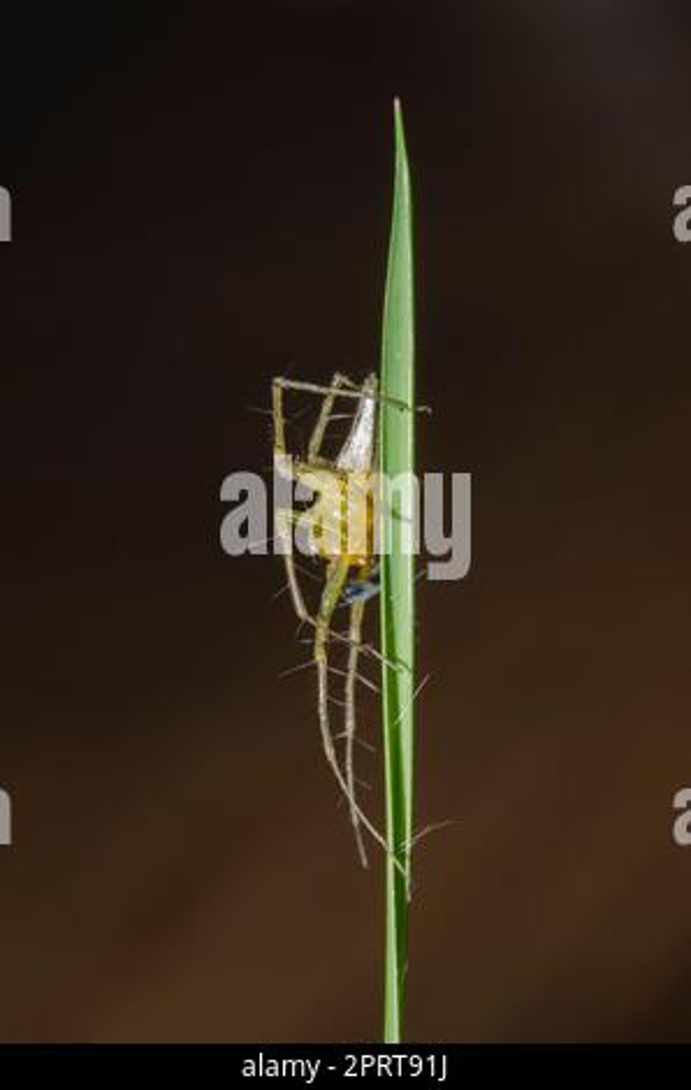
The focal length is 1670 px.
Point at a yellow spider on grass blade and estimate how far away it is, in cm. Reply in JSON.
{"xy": [335, 546], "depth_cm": 7.1}
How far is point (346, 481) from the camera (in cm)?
6.9
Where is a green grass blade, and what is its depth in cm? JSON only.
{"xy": [395, 583], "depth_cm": 5.6}
